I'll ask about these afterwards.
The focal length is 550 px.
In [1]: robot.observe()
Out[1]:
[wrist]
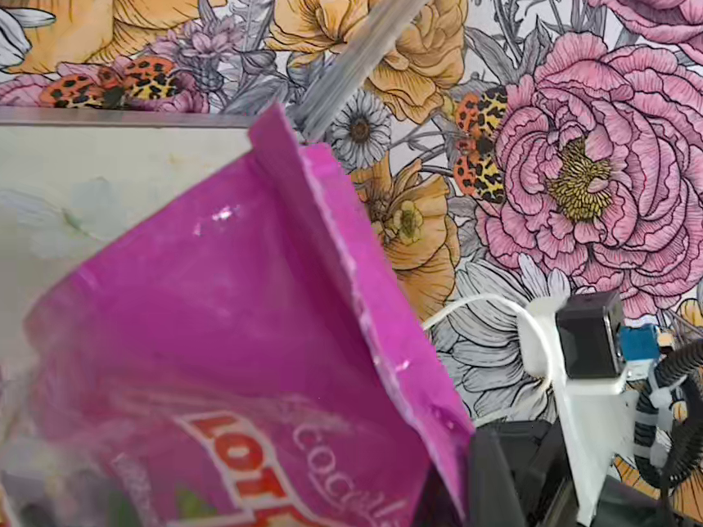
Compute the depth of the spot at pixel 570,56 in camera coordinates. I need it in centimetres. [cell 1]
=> Roughly 64.3 cm.
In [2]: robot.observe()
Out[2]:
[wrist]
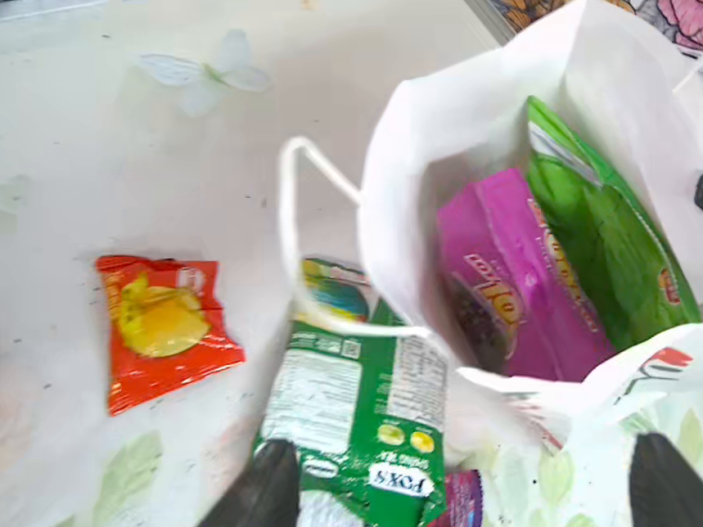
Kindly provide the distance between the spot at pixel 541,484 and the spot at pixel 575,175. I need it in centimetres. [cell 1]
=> Roughly 48.7 cm.
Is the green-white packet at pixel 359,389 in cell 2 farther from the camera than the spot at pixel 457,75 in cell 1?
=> No.
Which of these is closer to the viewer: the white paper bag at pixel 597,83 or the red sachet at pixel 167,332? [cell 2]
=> The white paper bag.
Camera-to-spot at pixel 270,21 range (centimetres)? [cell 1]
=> Roughly 72.7 cm.
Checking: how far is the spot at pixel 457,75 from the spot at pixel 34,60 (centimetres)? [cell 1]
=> Roughly 49.3 cm.
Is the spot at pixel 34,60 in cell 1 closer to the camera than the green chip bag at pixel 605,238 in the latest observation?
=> No.
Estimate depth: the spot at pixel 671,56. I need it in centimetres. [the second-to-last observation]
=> Roughly 56.0 cm.
